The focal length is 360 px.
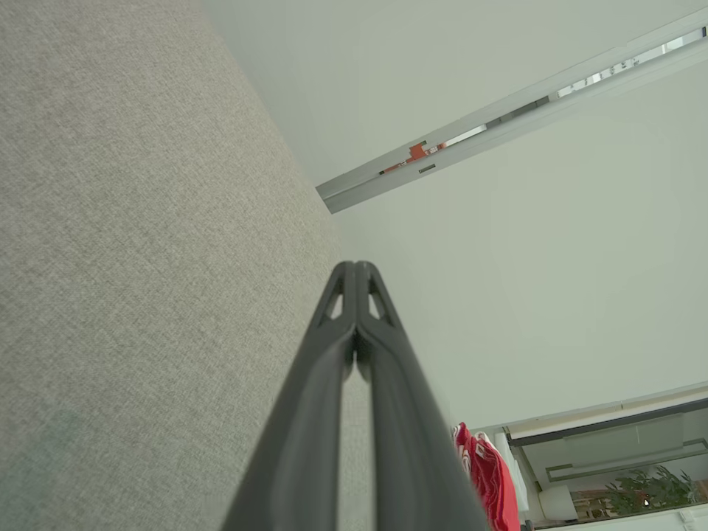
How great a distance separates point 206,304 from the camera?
0.221 m

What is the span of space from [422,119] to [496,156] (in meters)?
0.170

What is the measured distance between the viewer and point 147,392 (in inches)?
6.85

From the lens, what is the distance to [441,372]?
3.600ft

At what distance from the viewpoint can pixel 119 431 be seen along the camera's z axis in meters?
0.158

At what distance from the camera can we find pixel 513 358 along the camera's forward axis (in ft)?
3.425

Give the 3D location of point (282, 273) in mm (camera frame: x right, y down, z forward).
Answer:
(-61, 7, 306)

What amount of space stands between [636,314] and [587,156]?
0.471 m

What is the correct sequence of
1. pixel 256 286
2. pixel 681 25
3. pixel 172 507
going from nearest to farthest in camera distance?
1. pixel 172 507
2. pixel 256 286
3. pixel 681 25

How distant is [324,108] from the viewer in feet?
2.279

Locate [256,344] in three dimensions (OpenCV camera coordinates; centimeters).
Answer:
(-6.8, 5.4, 25.0)

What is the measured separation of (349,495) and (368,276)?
263 mm

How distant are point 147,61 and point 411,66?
0.518 metres

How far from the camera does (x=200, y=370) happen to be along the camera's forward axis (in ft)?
0.669

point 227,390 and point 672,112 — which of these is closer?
point 227,390

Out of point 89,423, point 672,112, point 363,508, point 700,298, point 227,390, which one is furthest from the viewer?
point 700,298

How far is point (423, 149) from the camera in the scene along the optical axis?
72.6 cm

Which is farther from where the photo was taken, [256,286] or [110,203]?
[256,286]

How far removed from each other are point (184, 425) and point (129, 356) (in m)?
0.048

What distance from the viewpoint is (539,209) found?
0.778 meters

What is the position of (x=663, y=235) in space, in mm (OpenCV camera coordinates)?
(681, -66, 787)

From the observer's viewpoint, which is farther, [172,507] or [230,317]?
[230,317]

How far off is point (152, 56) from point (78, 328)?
210 mm
